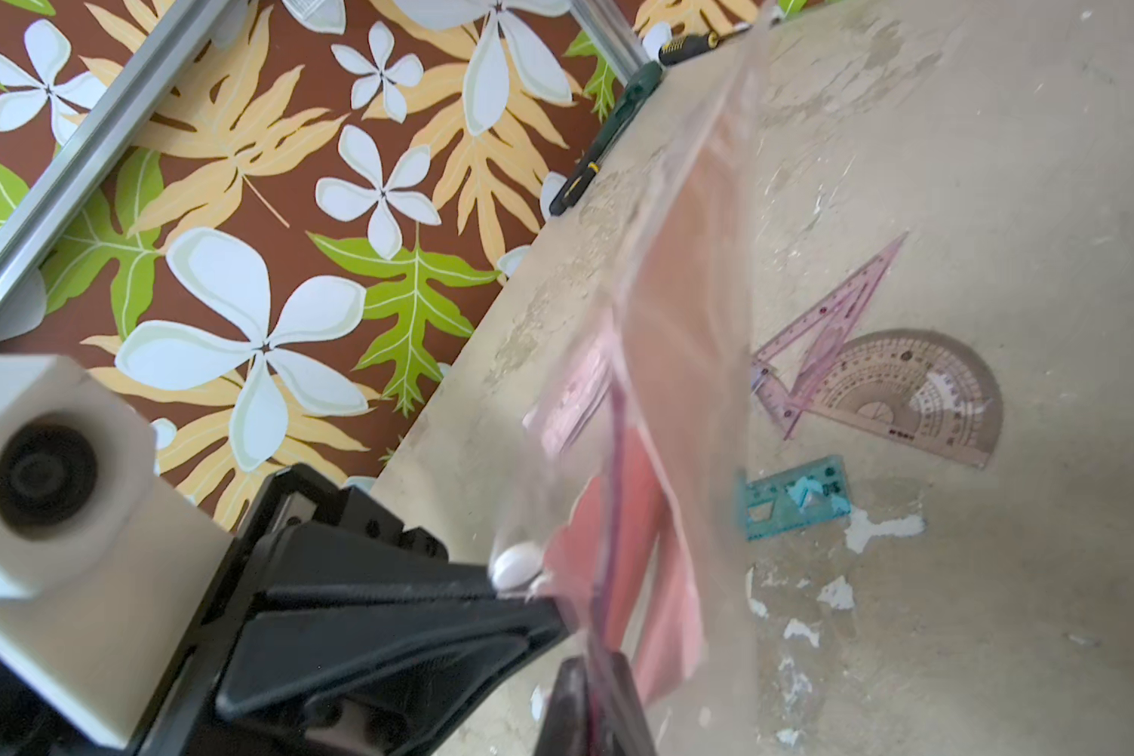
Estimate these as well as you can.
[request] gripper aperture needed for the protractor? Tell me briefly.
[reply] About 2.2 inches.
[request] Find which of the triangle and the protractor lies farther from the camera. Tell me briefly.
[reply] My answer is the triangle.
